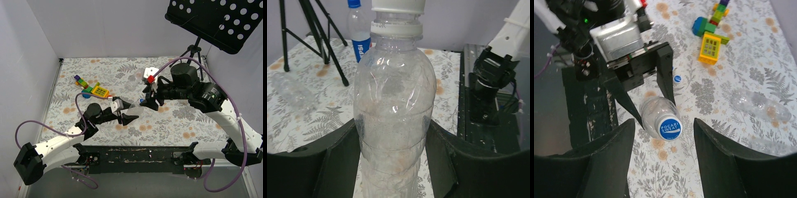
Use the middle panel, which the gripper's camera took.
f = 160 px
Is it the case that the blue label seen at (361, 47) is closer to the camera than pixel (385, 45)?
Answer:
no
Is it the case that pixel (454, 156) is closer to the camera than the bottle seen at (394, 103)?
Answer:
yes
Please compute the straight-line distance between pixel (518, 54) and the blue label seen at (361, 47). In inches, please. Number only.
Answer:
14.7
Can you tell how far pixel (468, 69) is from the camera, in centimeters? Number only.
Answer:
55.8
